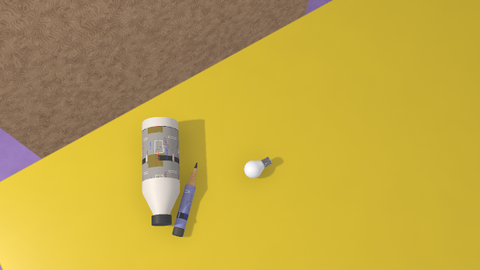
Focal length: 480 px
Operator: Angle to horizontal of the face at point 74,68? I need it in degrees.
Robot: 90°.
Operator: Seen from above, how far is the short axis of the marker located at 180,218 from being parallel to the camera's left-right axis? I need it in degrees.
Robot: 9°.
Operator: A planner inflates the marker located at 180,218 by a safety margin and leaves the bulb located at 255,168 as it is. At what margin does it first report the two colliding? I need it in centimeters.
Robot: 7.5 centimeters.
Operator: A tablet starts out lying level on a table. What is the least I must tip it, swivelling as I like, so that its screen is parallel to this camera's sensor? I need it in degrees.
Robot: 19°.
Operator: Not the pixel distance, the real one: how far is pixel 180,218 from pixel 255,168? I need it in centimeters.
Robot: 13.8 centimeters.
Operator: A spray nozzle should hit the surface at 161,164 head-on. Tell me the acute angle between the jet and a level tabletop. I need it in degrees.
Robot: 80°.
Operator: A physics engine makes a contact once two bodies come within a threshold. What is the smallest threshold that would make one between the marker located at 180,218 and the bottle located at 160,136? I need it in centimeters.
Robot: 0.7 centimeters.
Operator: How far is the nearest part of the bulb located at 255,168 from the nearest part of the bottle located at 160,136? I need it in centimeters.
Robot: 10.2 centimeters.
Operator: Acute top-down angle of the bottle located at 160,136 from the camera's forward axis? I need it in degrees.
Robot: 7°.
